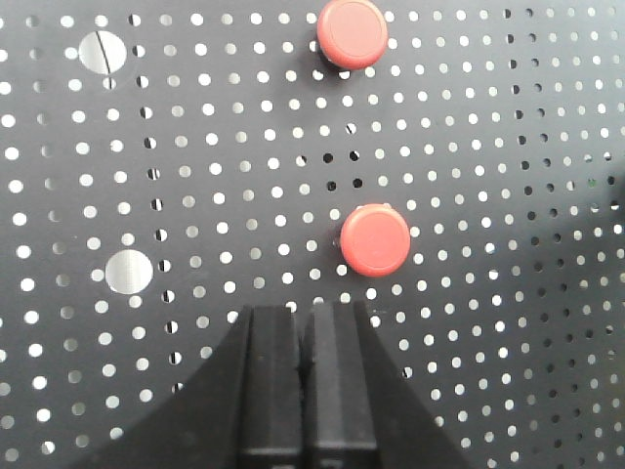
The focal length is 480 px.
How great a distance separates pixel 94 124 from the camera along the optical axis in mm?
242

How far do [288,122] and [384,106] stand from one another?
0.06m

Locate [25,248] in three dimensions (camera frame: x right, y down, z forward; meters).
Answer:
(-0.133, 0.016, 0.234)

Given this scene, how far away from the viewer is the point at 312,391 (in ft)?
0.28

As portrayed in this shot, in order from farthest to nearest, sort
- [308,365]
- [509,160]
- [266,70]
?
[509,160] > [266,70] > [308,365]

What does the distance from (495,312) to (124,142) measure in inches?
9.28

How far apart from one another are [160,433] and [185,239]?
18.9 centimetres

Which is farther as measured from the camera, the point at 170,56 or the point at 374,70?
the point at 374,70

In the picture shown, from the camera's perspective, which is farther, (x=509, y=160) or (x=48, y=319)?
(x=509, y=160)

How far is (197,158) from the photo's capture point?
0.831 ft

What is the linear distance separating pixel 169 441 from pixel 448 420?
0.26 meters

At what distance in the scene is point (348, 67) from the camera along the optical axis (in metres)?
0.26

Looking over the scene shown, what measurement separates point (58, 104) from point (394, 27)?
0.616 ft

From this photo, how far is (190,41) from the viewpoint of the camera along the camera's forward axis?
9.99 inches

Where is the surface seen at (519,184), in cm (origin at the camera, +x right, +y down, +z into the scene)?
(13.5, -1.9, 30.1)

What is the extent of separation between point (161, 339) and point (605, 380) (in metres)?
0.29

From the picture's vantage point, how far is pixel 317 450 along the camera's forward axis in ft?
0.24

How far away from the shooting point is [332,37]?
9.76 inches

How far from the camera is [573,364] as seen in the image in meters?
0.32

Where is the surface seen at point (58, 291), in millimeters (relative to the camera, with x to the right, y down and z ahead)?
(-118, 37, 235)

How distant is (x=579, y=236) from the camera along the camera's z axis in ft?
1.03

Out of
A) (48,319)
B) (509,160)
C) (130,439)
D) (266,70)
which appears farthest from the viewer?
(509,160)

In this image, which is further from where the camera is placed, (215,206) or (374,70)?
(374,70)
